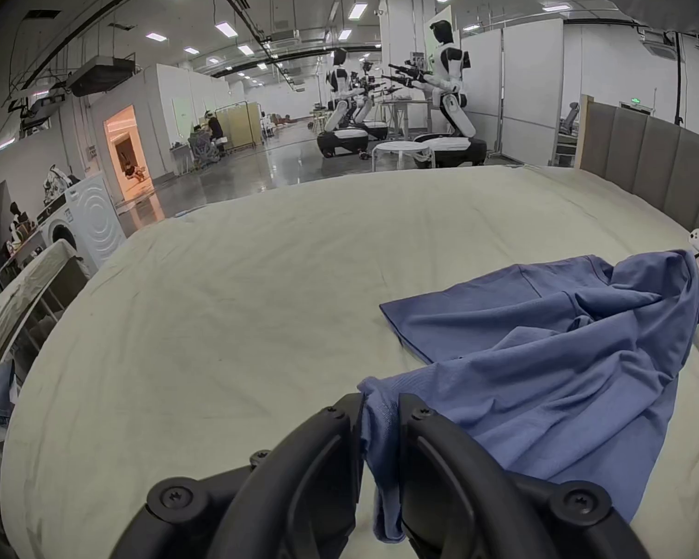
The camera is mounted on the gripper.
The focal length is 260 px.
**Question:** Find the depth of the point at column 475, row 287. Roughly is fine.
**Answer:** approx. 306 millimetres

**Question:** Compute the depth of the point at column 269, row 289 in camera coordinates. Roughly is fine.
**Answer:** approx. 375 millimetres

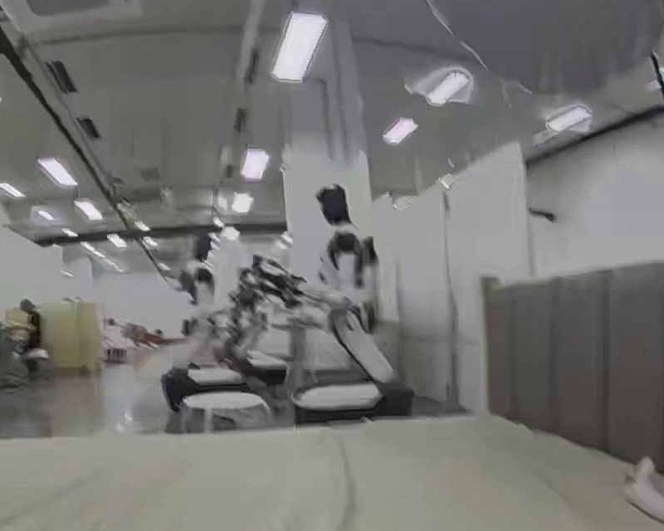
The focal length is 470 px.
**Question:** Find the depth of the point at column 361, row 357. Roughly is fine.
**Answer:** approx. 2836 millimetres

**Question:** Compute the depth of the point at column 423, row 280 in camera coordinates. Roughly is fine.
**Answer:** approx. 4158 millimetres

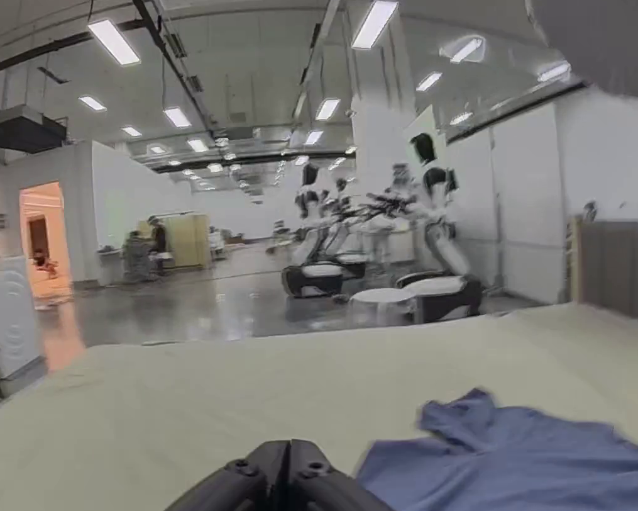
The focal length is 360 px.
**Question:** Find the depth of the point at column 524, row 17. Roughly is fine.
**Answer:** approx. 5813 millimetres

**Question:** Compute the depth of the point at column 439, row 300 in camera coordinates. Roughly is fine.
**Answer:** approx. 2699 millimetres

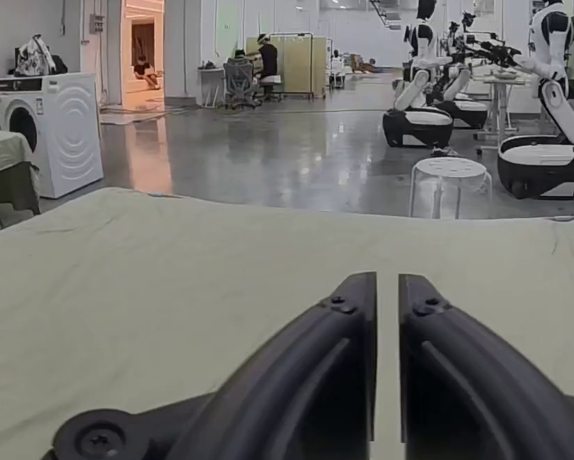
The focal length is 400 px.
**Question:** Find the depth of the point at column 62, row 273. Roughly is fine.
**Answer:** approx. 838 millimetres

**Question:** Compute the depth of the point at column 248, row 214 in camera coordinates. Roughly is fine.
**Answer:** approx. 1187 millimetres

